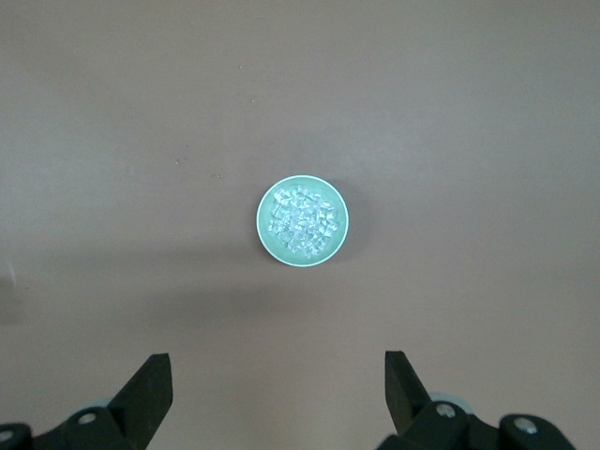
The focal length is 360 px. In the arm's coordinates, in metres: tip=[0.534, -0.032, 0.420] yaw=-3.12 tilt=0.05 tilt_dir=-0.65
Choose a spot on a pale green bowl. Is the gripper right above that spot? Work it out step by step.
Pale green bowl: at (276, 247)
Spot straight below the gripper: (303, 243)
Gap right in the image ≈ -0.041 m
Gap up in the image ≈ -0.005 m
Image right, in the arm's axes = (cos(yaw), sin(yaw)) = (cos(-3.12), sin(-3.12)) = (-1.000, -0.022)
Image up, in the arm's axes = (-sin(yaw), cos(yaw)) = (0.022, -1.000)
Move = gap right * image right + gap up * image up = -0.041 * (-1.000, -0.022) + (-0.005) * (0.022, -1.000) = (0.041, 0.006) m
Target = tip + move = (0.534, -0.032) + (0.041, 0.006) = (0.575, -0.026) m
Distance to move = sqrt(0.041^2 + 0.006^2) = 0.041 m
Lined up (within 0.02 m)? 0.041 >= 0.02, so no
